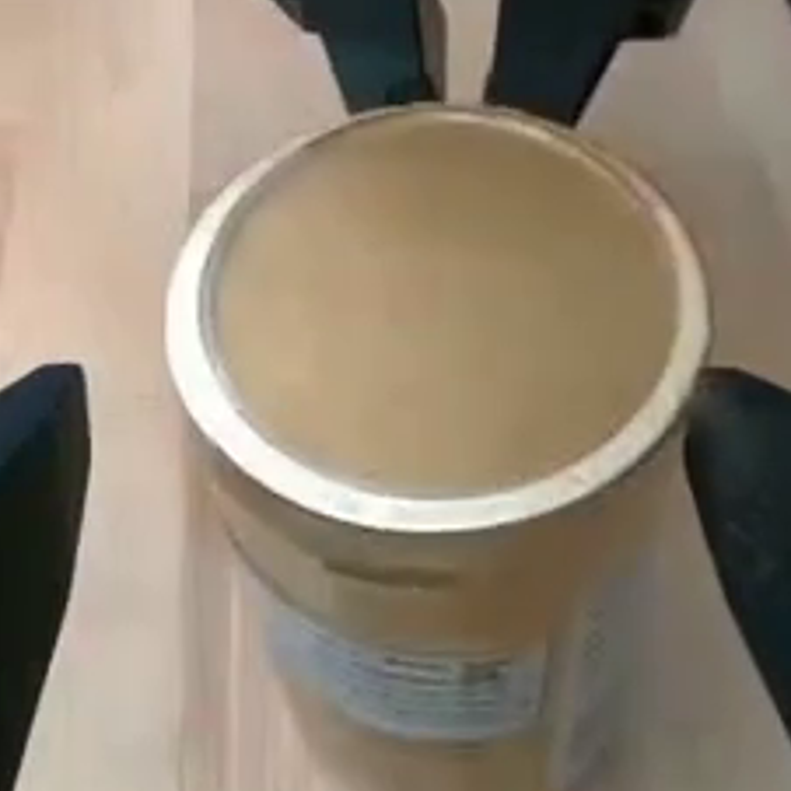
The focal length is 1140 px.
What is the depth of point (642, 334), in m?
0.12
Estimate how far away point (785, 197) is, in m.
0.27
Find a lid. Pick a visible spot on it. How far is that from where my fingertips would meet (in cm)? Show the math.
Where the fingertips would meet: at (387, 436), depth ≈ 11.0 cm
Lid: at (439, 313), depth ≈ 12.0 cm
Ahead = object depth - fingertip depth = 12.0 - 11.0 = 1.0 cm
Right of the fingertips ≈ 0.6 cm
Down from the fingertips ≈ -1.1 cm
Straight-line distance = √(ahead² + right² + down²) = √(1.0² + 0.6² + (-1.1)²) = 1.6 cm
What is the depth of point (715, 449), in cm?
10.1
